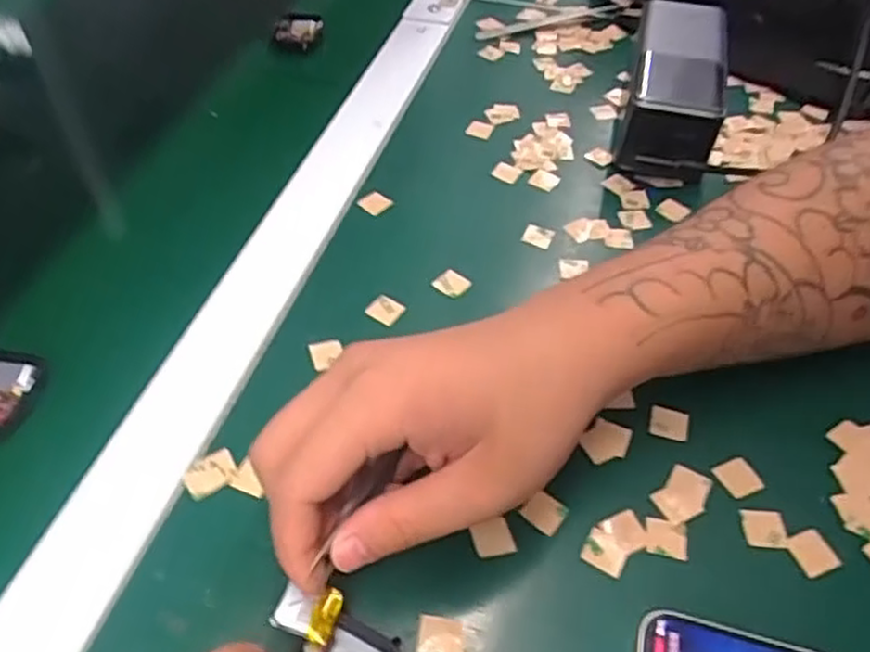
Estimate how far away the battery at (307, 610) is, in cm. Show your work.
Edges: (280, 598), (338, 620)
Real size ≈ 2.2 cm
Size in the image = √((338 - 280)² + (620 - 598)²) = 62 px
Focal length ≈ 730 px
Distance from the camera = focal length × real size / size in the image = 730 × 2.2 / 62 = 25.9 cm
